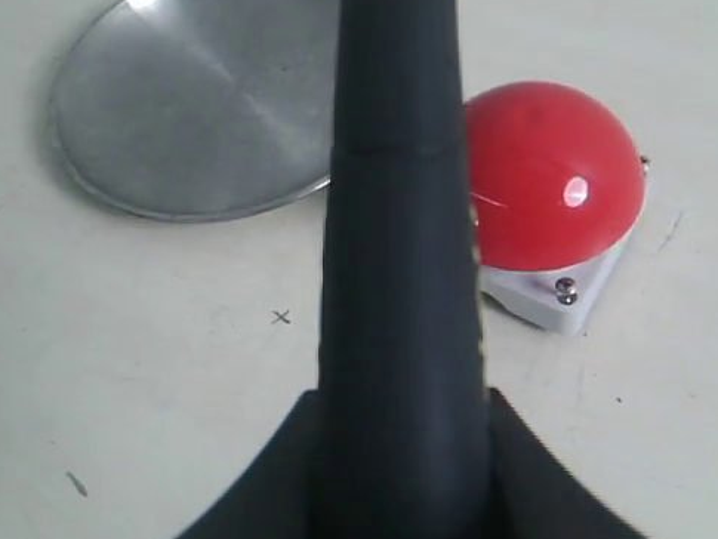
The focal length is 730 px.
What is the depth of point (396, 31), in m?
0.103
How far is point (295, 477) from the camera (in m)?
0.086
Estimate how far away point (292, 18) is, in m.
0.430
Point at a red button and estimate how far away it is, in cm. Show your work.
Location: (558, 182)
Edge pixels: (547, 83), (567, 265)
Apparent span = sqrt((567 - 547)^2 + (265 - 83)^2) = 183 px
Actual span ≈ 7.4 cm
Distance from the camera = focal length * actual span / apparent span = 730 * 7.4 / 183 = 29.5 cm
